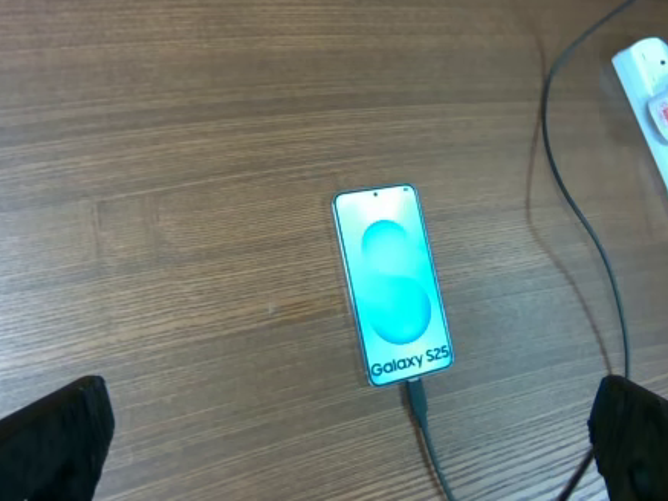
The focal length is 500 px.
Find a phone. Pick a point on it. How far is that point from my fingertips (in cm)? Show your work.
Where the fingertips would meet: at (350, 402), depth ≈ 9.5 cm
Phone: at (393, 287), depth ≈ 37.7 cm
Ahead = object depth - fingertip depth = 37.7 - 9.5 = 28.2 cm
Right of the fingertips ≈ 3.0 cm
Down from the fingertips ≈ 1.2 cm
Straight-line distance = √(ahead² + right² + down²) = √(28.2² + 3.0² + 1.2²) = 28.4 cm
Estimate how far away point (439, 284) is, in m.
0.398
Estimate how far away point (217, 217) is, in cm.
35.5
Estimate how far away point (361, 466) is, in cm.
35.1
